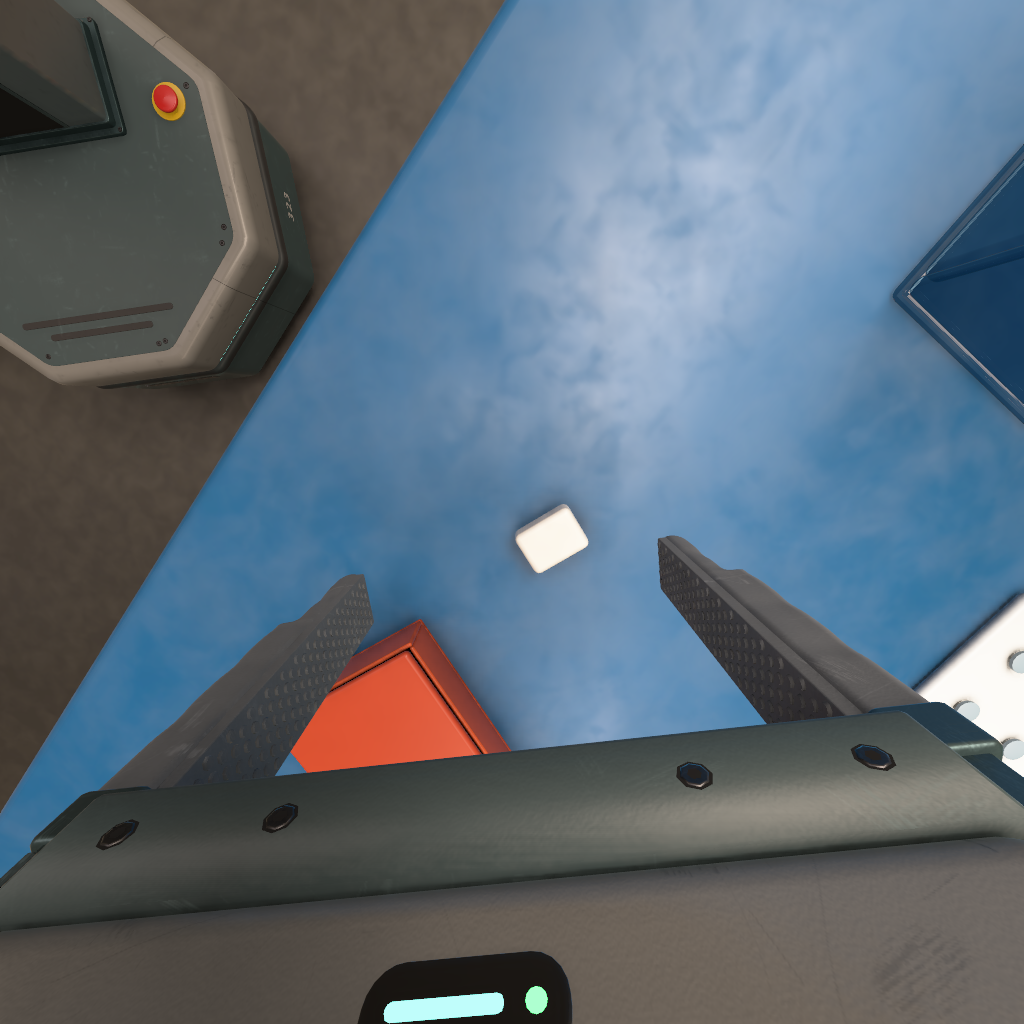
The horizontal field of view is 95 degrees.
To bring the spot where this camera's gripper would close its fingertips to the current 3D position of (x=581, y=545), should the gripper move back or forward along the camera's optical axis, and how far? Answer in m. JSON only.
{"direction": "forward", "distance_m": 0.087}

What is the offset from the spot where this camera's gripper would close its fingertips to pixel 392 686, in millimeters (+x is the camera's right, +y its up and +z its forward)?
(-75, -78, 83)

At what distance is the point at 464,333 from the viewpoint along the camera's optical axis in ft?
0.92

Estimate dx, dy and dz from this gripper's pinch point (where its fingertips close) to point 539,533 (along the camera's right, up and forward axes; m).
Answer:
(0.017, 0.017, 0.085)

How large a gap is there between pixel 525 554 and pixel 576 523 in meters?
0.04

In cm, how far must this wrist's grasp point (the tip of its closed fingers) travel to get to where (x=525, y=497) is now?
10.6

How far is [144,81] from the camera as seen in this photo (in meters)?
0.67

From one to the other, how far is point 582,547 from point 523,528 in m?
0.04

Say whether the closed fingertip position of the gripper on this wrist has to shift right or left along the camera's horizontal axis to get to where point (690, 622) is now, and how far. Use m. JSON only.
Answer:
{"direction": "right", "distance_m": 0.065}

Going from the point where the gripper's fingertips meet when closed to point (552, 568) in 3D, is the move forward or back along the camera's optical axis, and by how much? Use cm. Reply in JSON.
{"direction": "forward", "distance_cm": 10.9}

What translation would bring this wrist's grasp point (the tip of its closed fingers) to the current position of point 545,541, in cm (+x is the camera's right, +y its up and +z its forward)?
(2.1, 1.2, 8.6)

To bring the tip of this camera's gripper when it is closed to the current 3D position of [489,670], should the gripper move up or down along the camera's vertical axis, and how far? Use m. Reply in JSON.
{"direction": "down", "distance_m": 0.083}

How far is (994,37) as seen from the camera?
0.808 ft

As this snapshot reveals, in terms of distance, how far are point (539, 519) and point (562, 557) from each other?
0.03 metres

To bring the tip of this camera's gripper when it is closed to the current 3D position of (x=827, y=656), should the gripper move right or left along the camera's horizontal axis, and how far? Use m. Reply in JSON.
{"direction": "right", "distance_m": 0.070}

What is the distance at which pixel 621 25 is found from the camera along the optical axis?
24.6 centimetres

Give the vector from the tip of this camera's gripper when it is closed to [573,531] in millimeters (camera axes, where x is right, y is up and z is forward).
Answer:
(38, 18, 84)

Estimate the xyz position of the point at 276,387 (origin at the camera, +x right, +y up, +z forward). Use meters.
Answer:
(-0.147, 0.078, 0.290)

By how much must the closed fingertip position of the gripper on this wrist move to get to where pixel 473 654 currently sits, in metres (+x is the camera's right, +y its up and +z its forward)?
(-0.028, -0.071, 0.124)

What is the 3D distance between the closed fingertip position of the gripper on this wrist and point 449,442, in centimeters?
12.4
